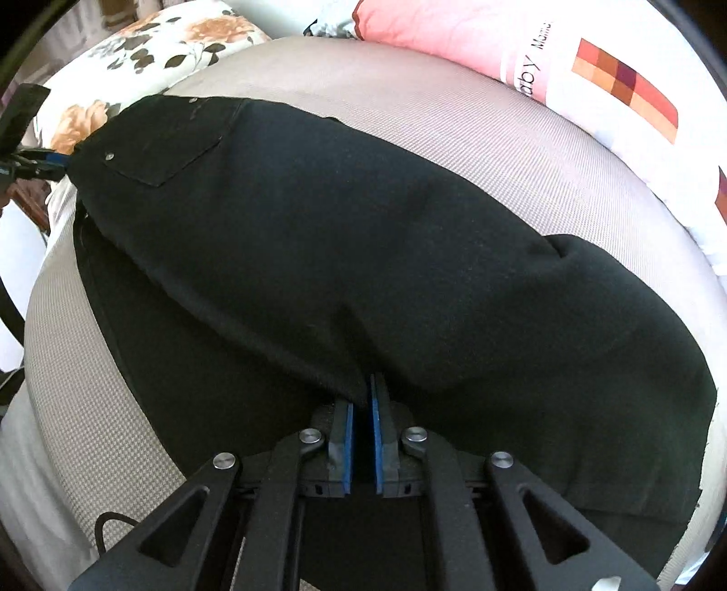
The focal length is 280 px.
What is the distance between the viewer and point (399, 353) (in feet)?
0.449

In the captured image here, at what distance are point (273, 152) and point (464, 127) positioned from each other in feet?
0.582

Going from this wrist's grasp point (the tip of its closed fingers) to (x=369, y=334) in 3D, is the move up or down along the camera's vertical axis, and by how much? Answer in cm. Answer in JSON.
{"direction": "up", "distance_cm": 2.3}

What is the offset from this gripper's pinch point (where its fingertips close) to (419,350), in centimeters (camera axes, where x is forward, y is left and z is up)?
(0.7, -2.7, 1.6)

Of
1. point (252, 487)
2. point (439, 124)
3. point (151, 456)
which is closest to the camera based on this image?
point (252, 487)

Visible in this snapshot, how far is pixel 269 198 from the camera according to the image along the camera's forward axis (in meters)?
0.167

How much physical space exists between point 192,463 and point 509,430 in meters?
0.165

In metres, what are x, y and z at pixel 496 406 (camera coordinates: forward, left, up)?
(0.123, -0.068, -0.049)

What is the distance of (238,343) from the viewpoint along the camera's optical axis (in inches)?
5.35

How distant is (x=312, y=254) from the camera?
0.510 feet

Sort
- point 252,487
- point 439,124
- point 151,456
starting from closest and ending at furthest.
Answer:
point 252,487 → point 151,456 → point 439,124

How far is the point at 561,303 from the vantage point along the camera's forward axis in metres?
0.139

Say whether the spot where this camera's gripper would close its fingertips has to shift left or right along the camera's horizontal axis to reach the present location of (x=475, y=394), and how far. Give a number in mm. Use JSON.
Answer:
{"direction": "right", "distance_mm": 55}

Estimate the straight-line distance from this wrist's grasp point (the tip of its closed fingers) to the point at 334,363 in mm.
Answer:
18

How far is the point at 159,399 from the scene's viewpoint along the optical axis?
0.395 ft

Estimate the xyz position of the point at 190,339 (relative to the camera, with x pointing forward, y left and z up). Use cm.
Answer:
(13.6, 9.7, -1.8)

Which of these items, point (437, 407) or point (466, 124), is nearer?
point (437, 407)

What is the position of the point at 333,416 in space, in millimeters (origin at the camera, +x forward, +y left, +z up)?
(97, 10, -39)

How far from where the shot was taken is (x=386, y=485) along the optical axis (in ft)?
0.212

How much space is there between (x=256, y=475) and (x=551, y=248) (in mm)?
204

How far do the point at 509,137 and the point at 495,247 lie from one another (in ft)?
0.525

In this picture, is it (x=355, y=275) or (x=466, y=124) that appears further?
(x=466, y=124)

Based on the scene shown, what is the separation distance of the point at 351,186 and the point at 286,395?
0.434 feet

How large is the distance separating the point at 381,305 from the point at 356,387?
45 mm

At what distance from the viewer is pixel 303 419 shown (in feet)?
0.402

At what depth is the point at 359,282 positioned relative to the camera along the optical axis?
0.151 m

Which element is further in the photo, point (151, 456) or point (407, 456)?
point (151, 456)
